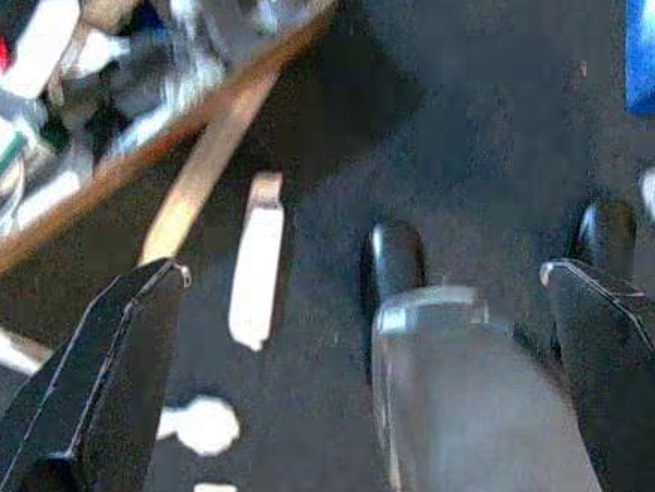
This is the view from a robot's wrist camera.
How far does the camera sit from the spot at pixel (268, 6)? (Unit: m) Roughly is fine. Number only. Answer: 0.55
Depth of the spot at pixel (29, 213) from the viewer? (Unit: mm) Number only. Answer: 484
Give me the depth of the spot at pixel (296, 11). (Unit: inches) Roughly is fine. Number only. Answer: 21
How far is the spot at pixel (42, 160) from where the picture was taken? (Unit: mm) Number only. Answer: 512
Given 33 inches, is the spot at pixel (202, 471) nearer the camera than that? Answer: Yep.
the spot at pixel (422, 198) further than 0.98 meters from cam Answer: Nope.
